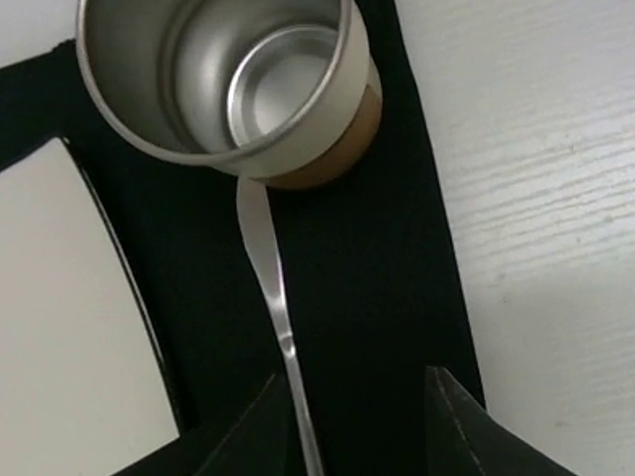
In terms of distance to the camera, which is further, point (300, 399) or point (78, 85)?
point (78, 85)

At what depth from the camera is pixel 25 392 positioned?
282 mm

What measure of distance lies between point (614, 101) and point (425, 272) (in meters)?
0.09

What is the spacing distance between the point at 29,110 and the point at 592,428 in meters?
0.27

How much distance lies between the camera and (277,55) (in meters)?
0.26

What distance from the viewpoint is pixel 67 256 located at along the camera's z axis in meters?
0.27

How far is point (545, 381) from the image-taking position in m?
0.23

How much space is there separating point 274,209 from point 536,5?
125 millimetres

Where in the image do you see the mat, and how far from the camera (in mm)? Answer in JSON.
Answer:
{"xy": [375, 230], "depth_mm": 247}

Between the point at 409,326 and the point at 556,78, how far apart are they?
107 mm

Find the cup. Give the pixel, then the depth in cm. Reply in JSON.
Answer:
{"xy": [222, 38], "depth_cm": 23.8}

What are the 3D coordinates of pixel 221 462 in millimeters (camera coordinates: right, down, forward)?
(-14, 32, 90)

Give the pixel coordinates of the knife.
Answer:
(292, 378)

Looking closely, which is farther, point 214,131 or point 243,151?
point 214,131

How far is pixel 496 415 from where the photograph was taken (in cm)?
23.3

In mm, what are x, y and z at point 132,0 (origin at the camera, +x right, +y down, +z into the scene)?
(-54, -69, 200)

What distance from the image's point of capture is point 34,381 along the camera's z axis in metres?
0.28

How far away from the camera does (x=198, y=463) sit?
0.09m

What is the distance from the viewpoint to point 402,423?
239 millimetres

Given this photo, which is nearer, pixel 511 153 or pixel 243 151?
pixel 243 151
